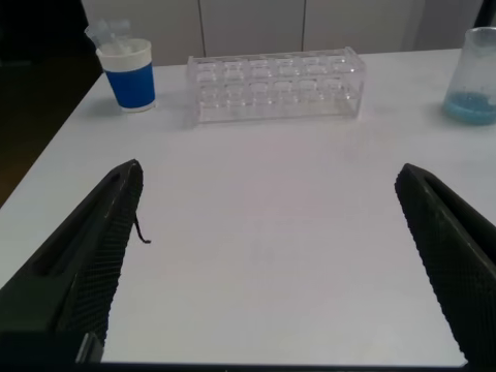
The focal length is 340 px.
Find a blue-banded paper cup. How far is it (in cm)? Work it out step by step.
Pixel: (125, 58)
Edges: (108, 77), (152, 73)
Span in the image = √((152 - 108)² + (77 - 73)²) = 44 px
Physical span ≈ 6.3 cm
Depth = focal length · physical span / span in the image = 340 · 6.3 / 44 = 48.7 cm
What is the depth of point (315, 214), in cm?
33.6
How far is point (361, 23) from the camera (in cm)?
114.5
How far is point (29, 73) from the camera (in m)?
2.648
